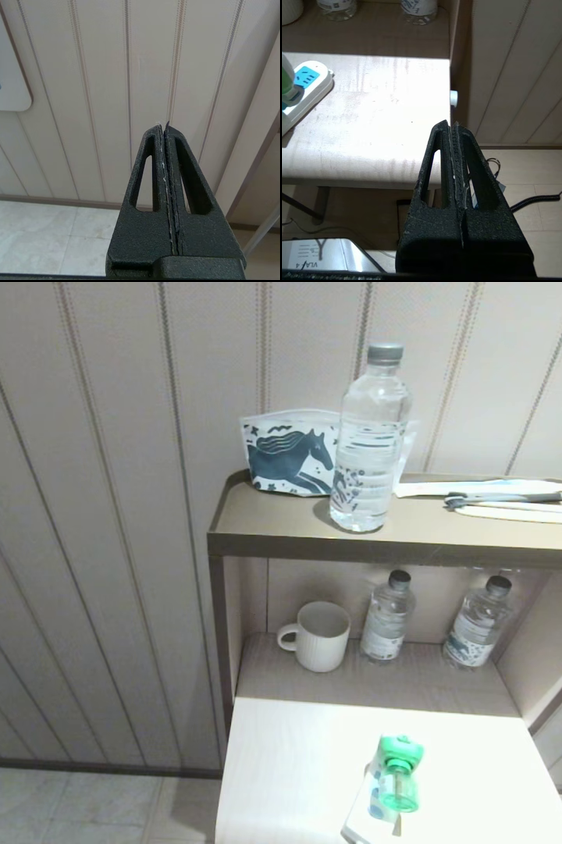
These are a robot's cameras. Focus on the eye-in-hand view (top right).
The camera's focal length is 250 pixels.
Between pixel (329,201) and the pale table @ (365,128), which is further from where the shot was taken?
Answer:
pixel (329,201)
Range to pixel (549,21)? In cm, please. A rough figure will do. Leave out the unit.
Answer:
53
Pixel (368,137) — depth? In cm, please. A rough figure will do. Leave out the unit.
Answer:
37
